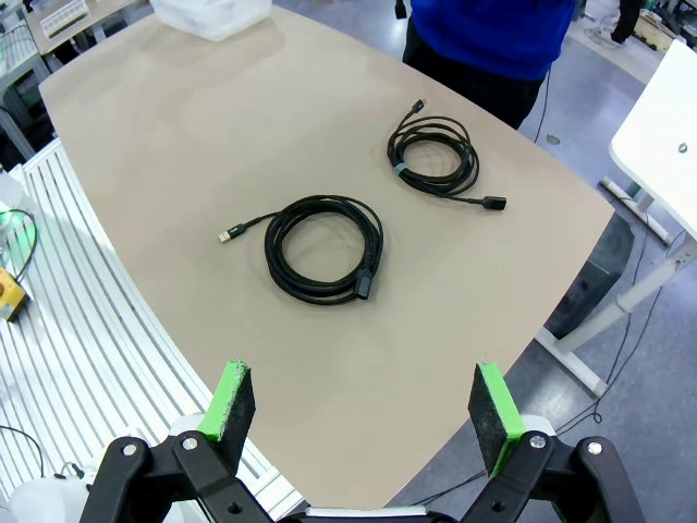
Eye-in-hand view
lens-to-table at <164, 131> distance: 23.5 inches
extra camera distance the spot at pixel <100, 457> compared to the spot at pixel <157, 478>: 15.7 inches
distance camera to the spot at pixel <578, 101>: 78.9 inches
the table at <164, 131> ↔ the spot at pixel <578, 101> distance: 93.2 inches
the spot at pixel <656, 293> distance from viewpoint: 54.4 inches
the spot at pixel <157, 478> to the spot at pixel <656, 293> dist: 75.3 inches
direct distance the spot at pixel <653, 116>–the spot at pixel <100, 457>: 50.4 inches
